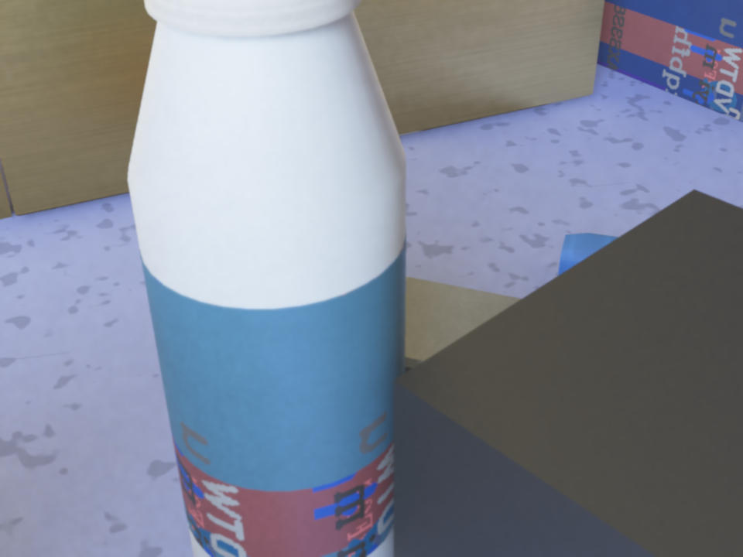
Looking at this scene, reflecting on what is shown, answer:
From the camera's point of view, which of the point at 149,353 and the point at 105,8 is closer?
the point at 149,353

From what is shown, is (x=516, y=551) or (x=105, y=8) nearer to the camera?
(x=516, y=551)

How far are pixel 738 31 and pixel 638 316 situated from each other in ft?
0.73

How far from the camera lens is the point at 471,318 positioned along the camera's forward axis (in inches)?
8.34

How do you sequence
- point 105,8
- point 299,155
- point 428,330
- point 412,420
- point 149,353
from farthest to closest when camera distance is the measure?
point 105,8 → point 149,353 → point 428,330 → point 412,420 → point 299,155

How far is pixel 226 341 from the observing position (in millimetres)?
145

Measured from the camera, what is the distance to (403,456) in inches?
6.22

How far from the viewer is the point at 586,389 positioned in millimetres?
149

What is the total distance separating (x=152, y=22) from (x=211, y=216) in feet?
0.58

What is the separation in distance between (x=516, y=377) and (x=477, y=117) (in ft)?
0.72

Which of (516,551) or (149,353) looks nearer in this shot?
(516,551)

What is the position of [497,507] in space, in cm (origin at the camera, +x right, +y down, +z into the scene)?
(1.9, 3.4, 14.4)

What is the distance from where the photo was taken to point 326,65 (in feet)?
0.43

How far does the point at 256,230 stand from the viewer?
0.13 m

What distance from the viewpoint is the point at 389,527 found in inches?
7.17

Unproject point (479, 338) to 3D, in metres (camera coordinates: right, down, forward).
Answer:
(0.018, 0.010, 0.159)

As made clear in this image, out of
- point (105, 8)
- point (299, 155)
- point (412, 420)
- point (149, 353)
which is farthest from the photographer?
point (105, 8)

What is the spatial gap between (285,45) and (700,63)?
0.905ft

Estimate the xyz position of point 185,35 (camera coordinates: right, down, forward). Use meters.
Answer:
(-0.024, -0.032, 0.128)

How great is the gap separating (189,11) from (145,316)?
6.02 inches

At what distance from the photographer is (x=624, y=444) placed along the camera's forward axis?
0.14 meters

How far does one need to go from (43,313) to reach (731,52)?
251 millimetres

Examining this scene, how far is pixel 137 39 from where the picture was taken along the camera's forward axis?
11.45 inches
